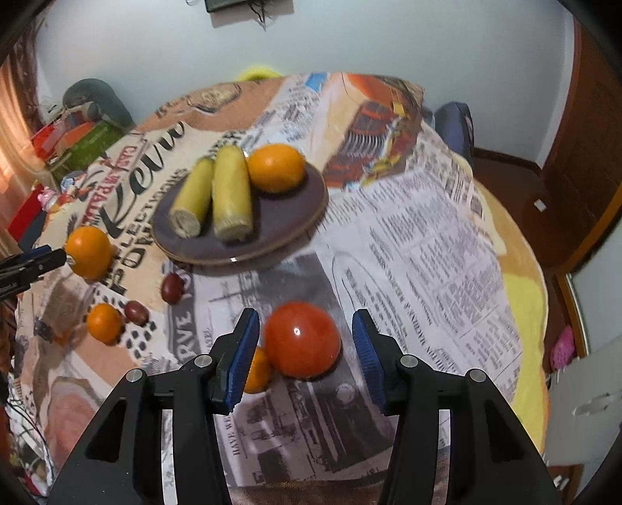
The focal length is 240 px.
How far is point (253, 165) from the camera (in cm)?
22.9
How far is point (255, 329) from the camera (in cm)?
10.7
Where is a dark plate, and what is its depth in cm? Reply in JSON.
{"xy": [311, 202], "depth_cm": 22.9}
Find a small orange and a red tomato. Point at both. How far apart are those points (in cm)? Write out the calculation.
Small orange: pixel (257, 371), depth ~ 13.3 cm
Red tomato: pixel (303, 340), depth ~ 12.7 cm
Gap in the image plane ~ 3.7 cm
Depth gap = 13.3 - 12.7 = 0.6 cm
Straight-line distance = sqrt(gap in the image plane**2 + depth gap**2) = sqrt(3.7**2 + 0.6**2) = 3.7 cm
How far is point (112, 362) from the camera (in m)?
0.148
